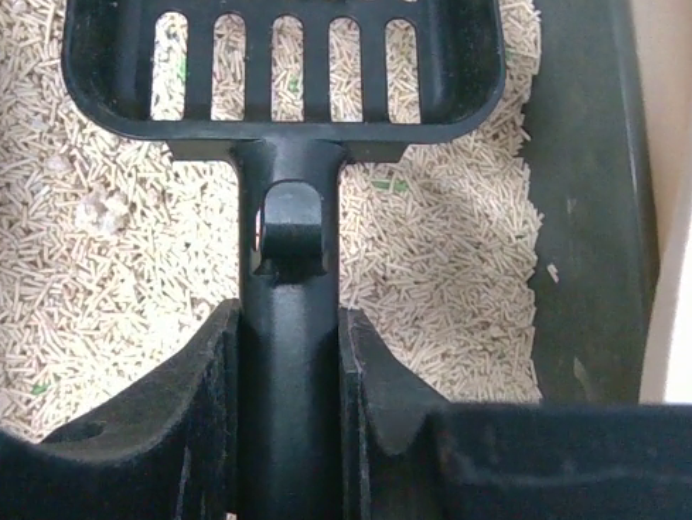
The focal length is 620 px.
### depth from camera for the point at [246, 174]
A) 4.2 cm
B) 13.8 cm
C) 7.7 cm
B) 13.8 cm

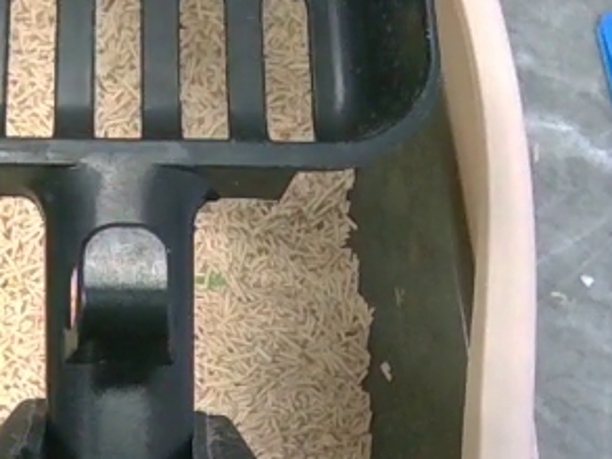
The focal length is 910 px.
### depth from camera for the point at [78, 245]
A) 13.2 cm
B) 23.6 cm
A) 13.2 cm

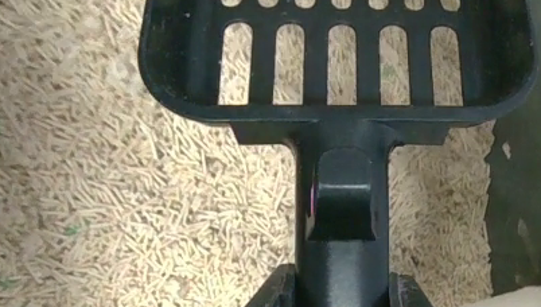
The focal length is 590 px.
### depth from camera for the point at [520, 212]
A) 13.9 cm
B) 45.7 cm
C) 25.2 cm
D) 7.7 cm
C) 25.2 cm

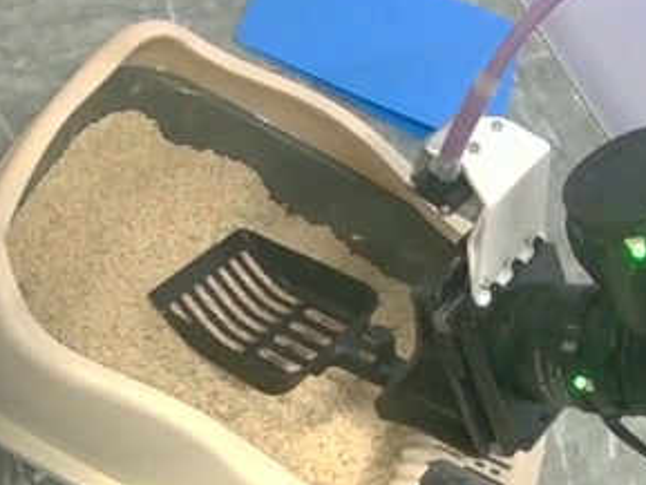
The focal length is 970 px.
### depth from camera for the point at [483, 124]
A) 45.7 cm
B) 21.4 cm
A) 45.7 cm

